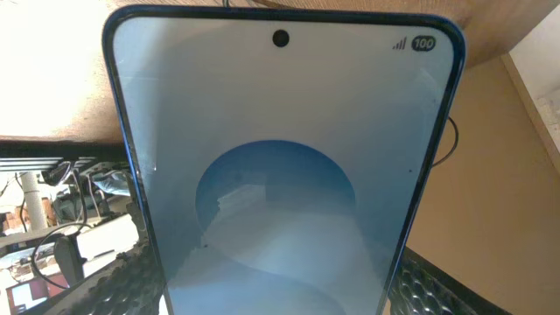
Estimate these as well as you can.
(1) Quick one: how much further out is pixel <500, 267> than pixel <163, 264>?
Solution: approx. 65.0 centimetres
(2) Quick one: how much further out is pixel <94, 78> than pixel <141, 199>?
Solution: approx. 19.2 centimetres
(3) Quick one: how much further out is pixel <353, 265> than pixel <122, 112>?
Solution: approx. 2.0 centimetres
